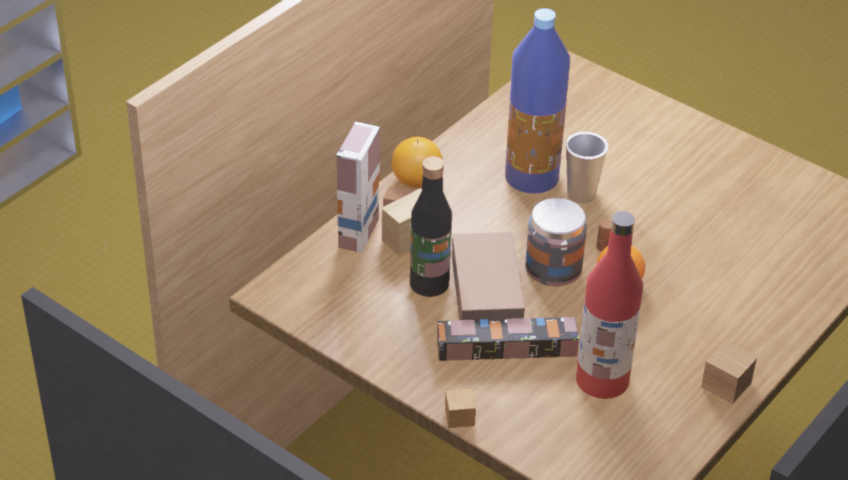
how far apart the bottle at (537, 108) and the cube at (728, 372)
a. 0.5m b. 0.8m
a.
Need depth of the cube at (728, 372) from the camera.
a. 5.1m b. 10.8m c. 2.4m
c.
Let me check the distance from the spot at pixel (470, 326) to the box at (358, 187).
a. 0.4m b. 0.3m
b.
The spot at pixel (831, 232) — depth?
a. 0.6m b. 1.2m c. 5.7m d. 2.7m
d.
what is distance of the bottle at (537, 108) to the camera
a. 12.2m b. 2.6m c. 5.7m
b.
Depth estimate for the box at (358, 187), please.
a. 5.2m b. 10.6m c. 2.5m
c.
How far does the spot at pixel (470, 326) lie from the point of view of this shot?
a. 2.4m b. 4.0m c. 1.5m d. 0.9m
a.
